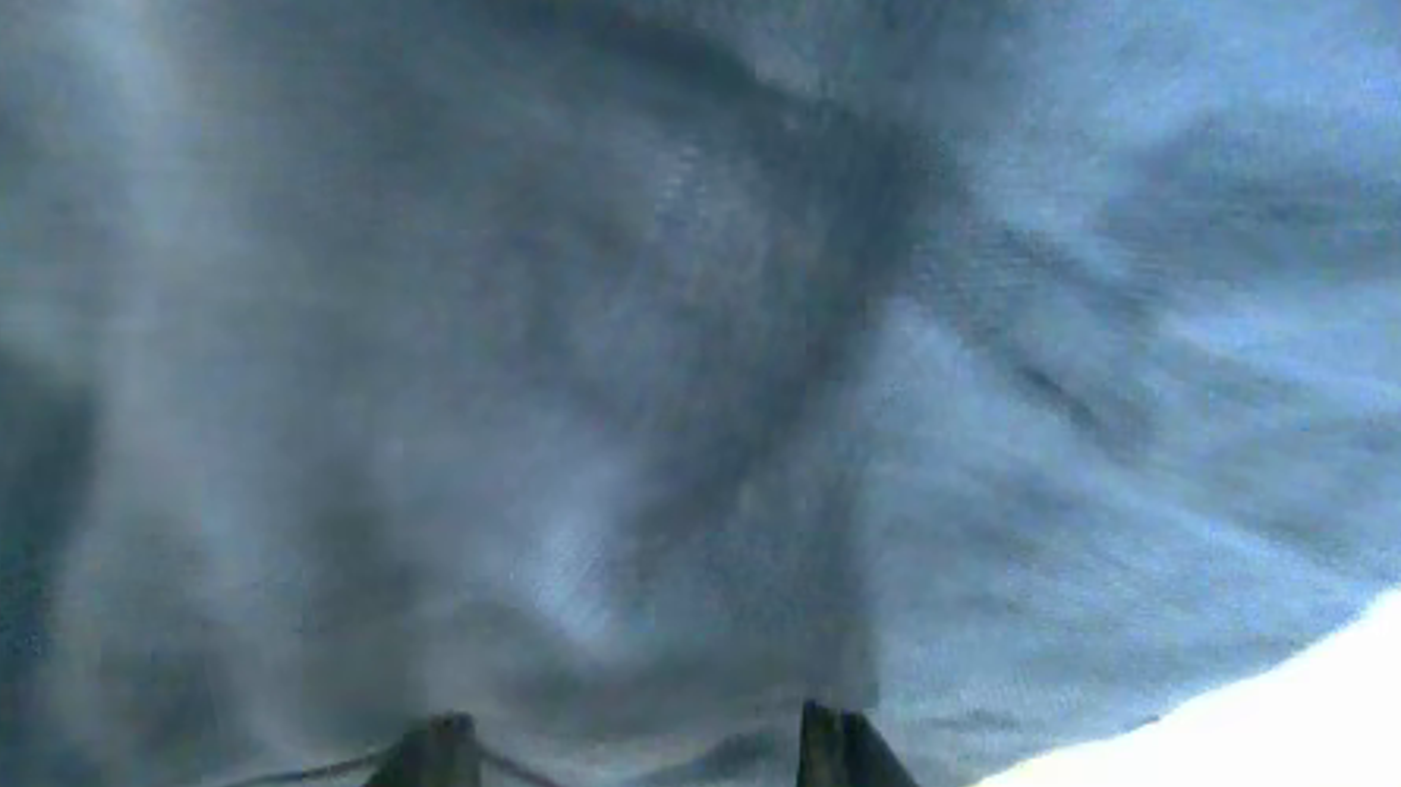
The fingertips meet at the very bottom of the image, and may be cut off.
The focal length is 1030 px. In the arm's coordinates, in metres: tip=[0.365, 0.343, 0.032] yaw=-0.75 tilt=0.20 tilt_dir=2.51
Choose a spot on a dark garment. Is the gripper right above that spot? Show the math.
Dark garment: at (656, 284)
Going straight down, the gripper lands at: (648, 562)
Gap right in the picture ≈ 0.000 m
Gap up in the picture ≈ 0.033 m
Picture right, in the arm's axes = (cos(yaw), sin(yaw)) = (cos(-0.75), sin(-0.75)) = (0.732, -0.682)
Picture up, in the arm's axes = (-sin(yaw), cos(yaw)) = (0.682, 0.732)
Move = gap right × picture right + gap up × picture up = 0.000 × (0.732, -0.682) + 0.033 × (0.682, 0.732) = (0.023, 0.024) m
New position = tip + move = (0.365, 0.343) + (0.023, 0.024) = (0.388, 0.367) m
Length of the move = √(0.023² + 0.024²) = 0.033 m
Lined up (within 0.02 m)? 0.033 ≥ 0.02, so no
